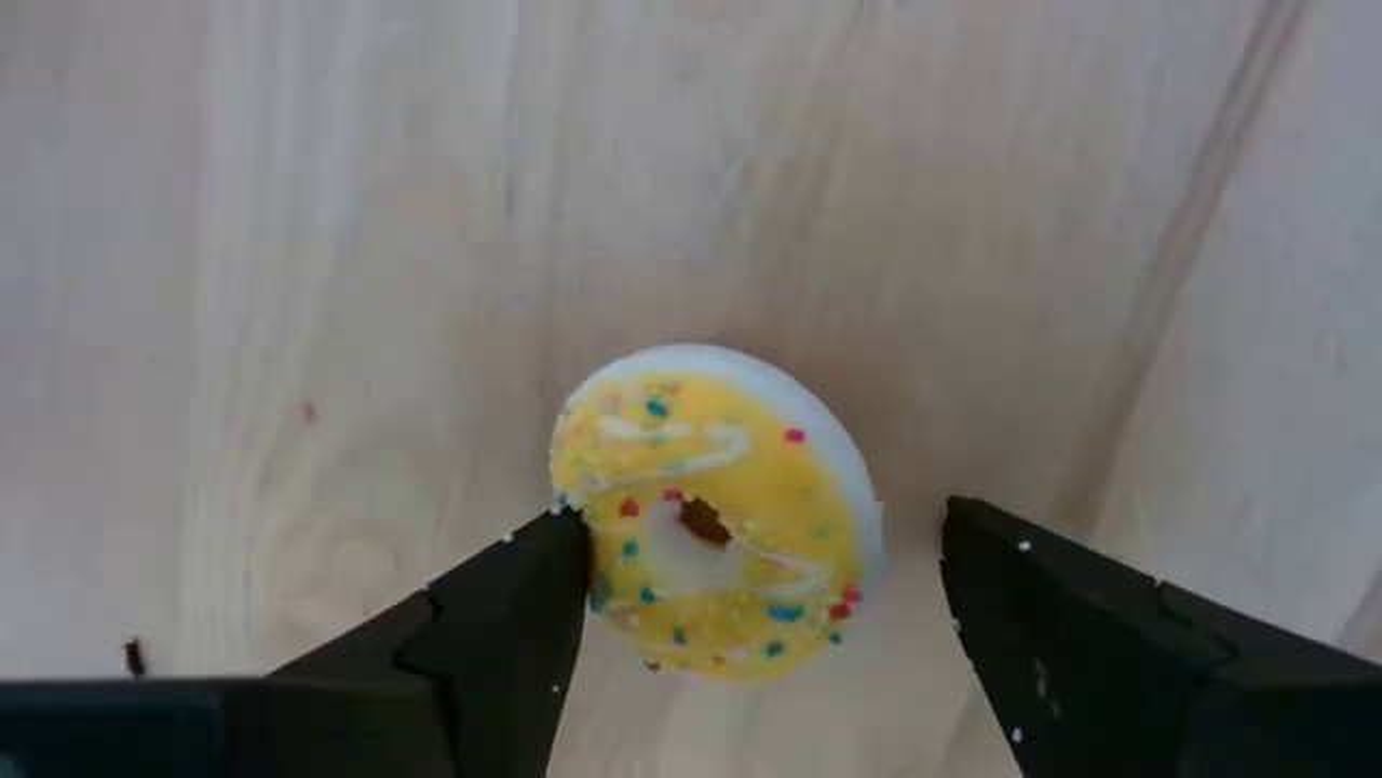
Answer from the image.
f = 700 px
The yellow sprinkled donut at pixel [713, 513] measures 38 mm across.
